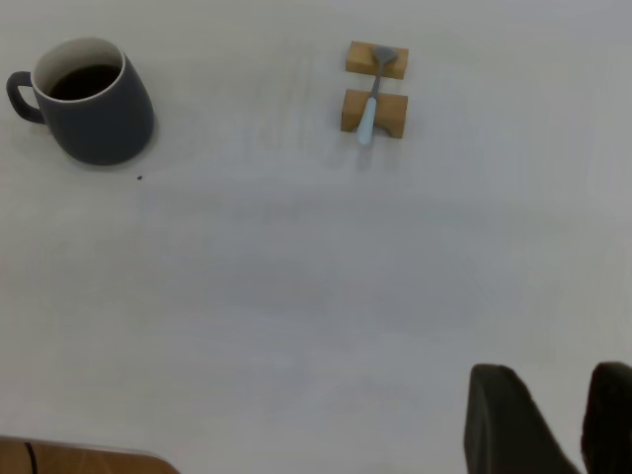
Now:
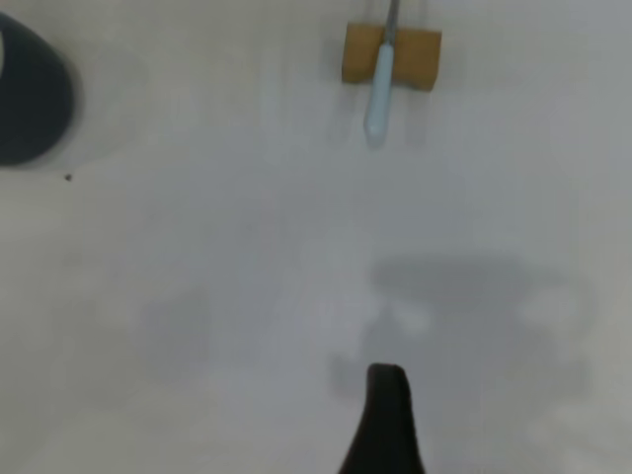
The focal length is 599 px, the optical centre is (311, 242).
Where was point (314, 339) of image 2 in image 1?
[315, 288]
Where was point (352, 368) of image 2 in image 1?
[344, 309]
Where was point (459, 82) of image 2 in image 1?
[421, 132]
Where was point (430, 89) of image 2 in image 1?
[400, 136]
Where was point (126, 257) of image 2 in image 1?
[176, 228]
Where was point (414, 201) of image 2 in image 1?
[391, 200]
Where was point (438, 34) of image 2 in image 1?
[406, 97]
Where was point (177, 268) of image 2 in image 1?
[213, 237]
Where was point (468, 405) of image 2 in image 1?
[436, 338]
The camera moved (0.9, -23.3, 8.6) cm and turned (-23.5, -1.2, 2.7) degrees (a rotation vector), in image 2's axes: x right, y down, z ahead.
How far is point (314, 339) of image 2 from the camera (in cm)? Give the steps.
Match in image 1: (315, 288)
Lens distortion: small
Corrected for the turn = (315, 288) rotated by (23.5, 1.2, -2.7) degrees = (324, 34)
Disparity in y = 34 - 339 = -305 px
Pixels from centre = 34 - 242 = -208 px
Depth = (focal length · move down - pixels from centre · move ahead) / disparity = (599 · (-23.3) - (-208) · 8.6) / (-305) = (-13956.7 - (-1788.8)) / (-305) = -12167.9 / (-305) = 39.9 cm
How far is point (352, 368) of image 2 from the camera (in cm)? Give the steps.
Match in image 1: (344, 309)
Lens distortion: small
Corrected for the turn = (344, 309) rotated by (23.5, 1.2, -2.7) degrees = (356, 55)
Disparity in y = 55 - 368 = -313 px
Pixels from centre = 55 - 242 = -187 px
Depth = (focal length · move down - pixels from centre · move ahead) / disparity = (599 · (-23.3) - (-187) · 8.6) / (-313) = (-13956.7 - (-1608.2)) / (-313) = -12348.5 / (-313) = 39.5 cm
